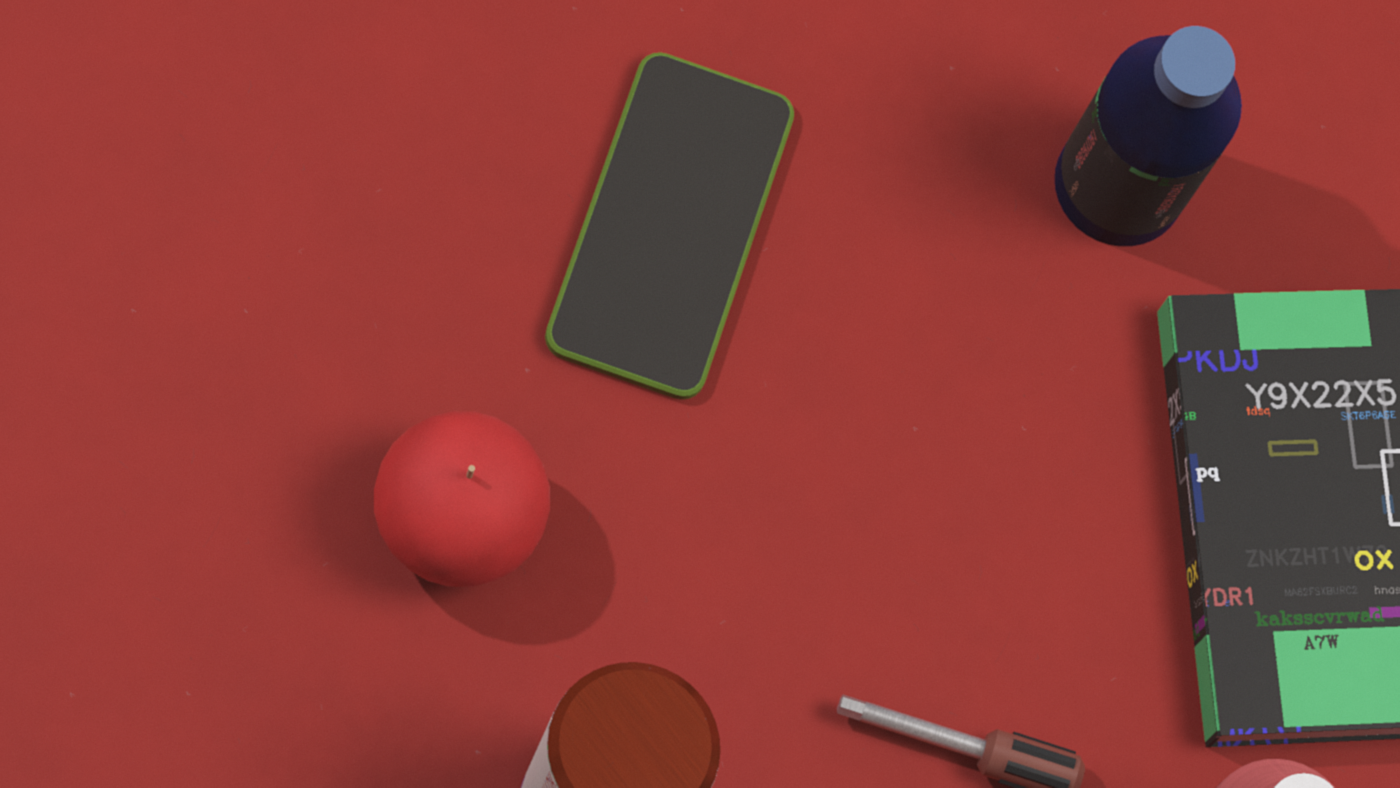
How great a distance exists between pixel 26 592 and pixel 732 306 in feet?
1.039

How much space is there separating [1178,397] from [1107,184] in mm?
95

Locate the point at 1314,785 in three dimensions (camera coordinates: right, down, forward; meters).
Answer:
(0.235, 0.150, 1.775)

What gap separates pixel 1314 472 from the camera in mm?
1928

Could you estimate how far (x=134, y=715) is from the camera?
1850 millimetres

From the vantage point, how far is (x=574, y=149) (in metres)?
1.950

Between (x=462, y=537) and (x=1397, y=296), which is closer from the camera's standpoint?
(x=462, y=537)

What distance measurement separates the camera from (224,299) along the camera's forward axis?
1908 millimetres

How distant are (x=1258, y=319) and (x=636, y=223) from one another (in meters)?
0.264

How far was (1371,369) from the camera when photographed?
6.384 ft

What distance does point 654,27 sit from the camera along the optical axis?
197.2cm

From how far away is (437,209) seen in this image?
6.342 ft

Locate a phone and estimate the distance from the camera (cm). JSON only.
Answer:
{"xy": [670, 226], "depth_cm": 193.6}

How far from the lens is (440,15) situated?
196.0 cm

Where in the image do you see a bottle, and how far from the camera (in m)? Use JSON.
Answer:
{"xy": [1149, 137], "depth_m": 1.872}

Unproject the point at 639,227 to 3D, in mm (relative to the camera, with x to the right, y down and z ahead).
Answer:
(-25, -69, 1934)

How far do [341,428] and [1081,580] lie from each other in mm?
312

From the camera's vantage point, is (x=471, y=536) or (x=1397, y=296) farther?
(x=1397, y=296)
